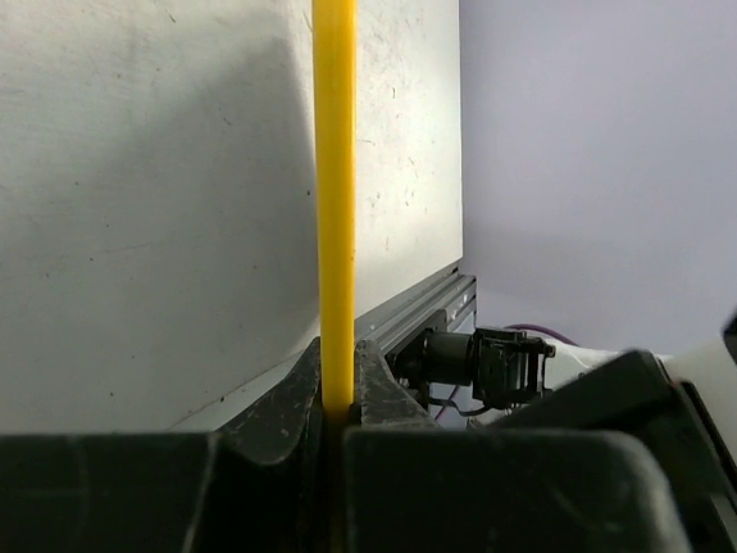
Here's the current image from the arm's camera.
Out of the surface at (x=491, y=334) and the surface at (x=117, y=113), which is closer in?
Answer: the surface at (x=117, y=113)
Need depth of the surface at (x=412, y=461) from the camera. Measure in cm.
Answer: 3.3 cm
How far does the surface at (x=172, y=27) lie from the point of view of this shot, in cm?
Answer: 24.9 cm
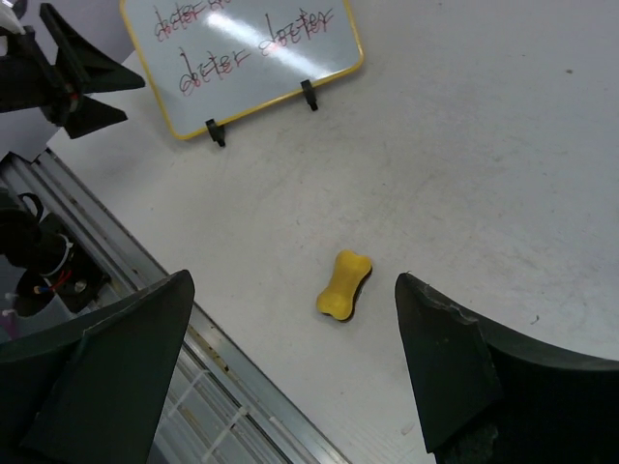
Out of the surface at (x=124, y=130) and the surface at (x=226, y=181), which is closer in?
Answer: the surface at (x=226, y=181)
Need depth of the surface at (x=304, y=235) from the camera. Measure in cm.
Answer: 45.9 cm
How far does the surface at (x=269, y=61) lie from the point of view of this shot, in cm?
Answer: 51.8 cm
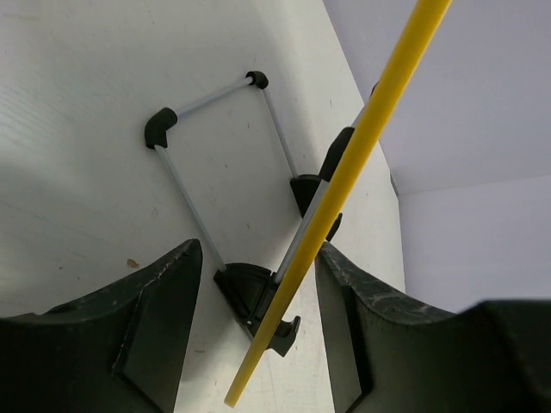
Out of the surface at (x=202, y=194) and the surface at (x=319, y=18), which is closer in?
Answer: the surface at (x=202, y=194)
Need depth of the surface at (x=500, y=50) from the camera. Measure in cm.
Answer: 58.3 cm
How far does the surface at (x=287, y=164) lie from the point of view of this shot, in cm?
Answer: 32.8 cm
